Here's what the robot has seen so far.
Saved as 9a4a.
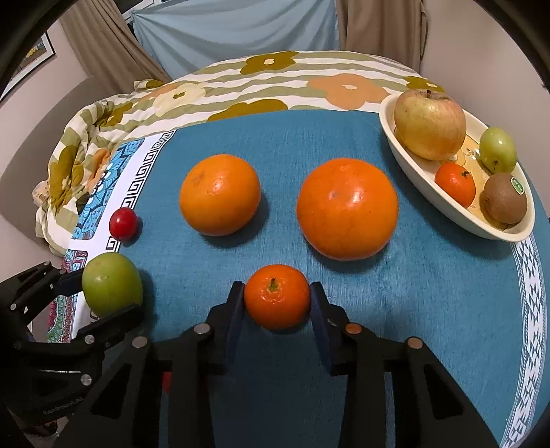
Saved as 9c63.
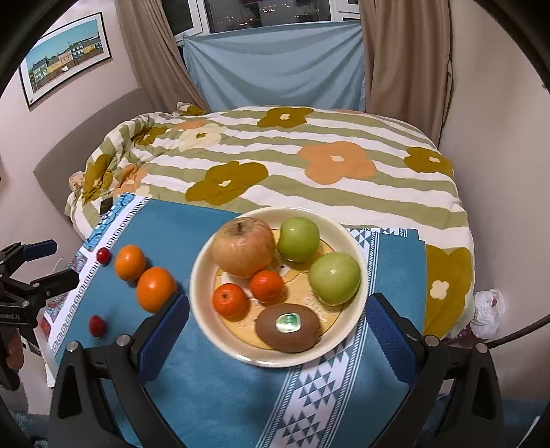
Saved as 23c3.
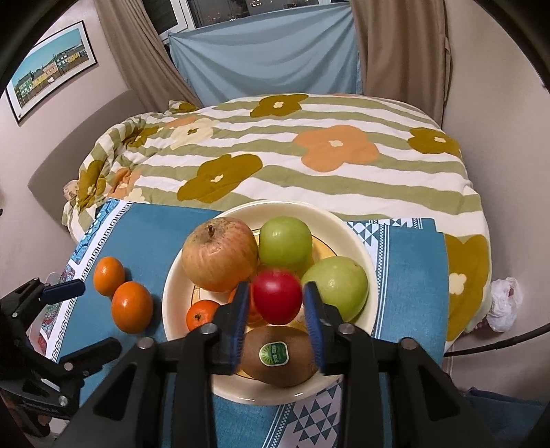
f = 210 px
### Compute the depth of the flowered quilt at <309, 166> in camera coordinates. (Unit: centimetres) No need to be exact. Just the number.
60

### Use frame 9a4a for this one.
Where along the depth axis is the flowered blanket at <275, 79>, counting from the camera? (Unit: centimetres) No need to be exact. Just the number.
65

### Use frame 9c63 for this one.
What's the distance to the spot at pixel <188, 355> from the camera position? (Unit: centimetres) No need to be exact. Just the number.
21

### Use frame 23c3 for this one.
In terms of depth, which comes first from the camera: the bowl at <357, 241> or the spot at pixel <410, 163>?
bowl at <357, 241>

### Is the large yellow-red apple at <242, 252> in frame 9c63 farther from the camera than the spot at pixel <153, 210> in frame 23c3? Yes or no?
no

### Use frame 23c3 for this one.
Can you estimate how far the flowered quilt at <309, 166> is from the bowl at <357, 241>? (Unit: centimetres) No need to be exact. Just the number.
47

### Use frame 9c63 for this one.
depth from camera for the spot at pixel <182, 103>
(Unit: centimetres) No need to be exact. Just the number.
141

